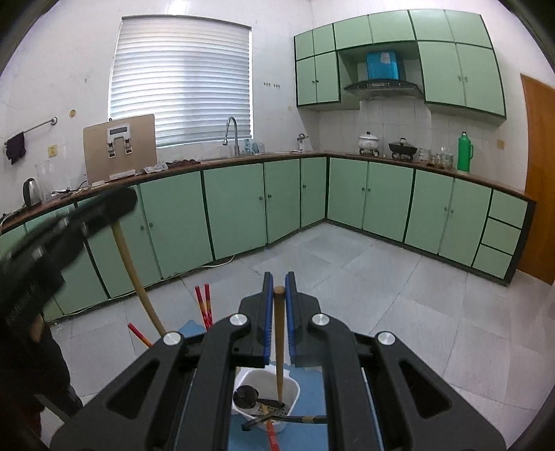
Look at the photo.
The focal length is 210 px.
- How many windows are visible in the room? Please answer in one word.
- One
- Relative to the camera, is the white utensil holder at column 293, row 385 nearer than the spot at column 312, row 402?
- yes
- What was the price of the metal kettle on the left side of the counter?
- The photo cannot tell.
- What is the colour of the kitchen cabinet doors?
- Pale green
